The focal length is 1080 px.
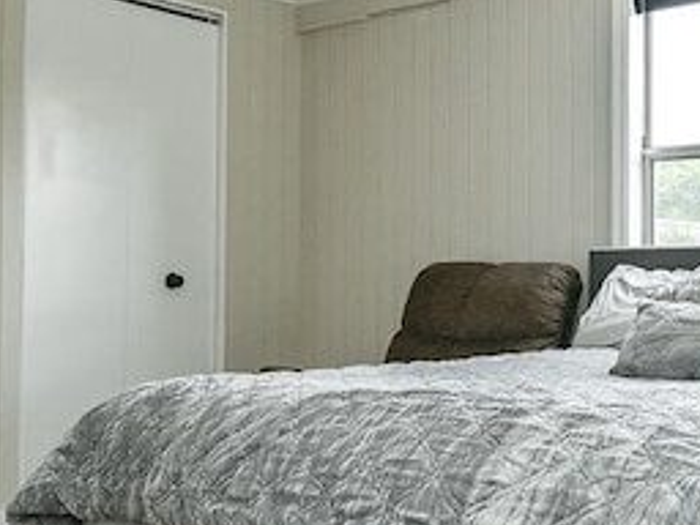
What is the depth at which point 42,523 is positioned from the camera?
2381mm

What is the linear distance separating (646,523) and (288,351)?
13.1ft

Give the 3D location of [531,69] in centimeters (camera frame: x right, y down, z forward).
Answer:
(75, -79, 437)

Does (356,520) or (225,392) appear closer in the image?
(356,520)

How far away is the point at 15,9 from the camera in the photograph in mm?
4352

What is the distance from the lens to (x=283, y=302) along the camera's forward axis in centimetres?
528

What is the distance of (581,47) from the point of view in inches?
165

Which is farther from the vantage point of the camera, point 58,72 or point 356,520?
point 58,72

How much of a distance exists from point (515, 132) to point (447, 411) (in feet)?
9.16

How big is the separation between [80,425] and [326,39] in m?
3.25

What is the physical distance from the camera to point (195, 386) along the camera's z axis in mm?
2272

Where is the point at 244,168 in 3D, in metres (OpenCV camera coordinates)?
(-0.48, -0.44, 5.13)

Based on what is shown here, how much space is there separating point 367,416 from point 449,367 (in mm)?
1001

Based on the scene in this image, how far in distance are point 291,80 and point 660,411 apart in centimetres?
389

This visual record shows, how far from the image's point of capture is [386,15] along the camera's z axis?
494 cm

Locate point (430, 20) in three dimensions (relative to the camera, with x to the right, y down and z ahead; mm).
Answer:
(363, -1066, 4757)

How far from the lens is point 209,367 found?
5.02m

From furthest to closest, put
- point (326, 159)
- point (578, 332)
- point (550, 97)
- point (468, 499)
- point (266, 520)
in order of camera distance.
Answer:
point (326, 159)
point (550, 97)
point (578, 332)
point (266, 520)
point (468, 499)

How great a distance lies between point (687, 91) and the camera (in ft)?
13.1

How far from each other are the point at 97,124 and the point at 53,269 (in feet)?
2.07

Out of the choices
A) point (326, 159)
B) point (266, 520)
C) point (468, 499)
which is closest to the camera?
point (468, 499)

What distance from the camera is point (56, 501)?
231 centimetres

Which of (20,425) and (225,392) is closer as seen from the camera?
(225,392)
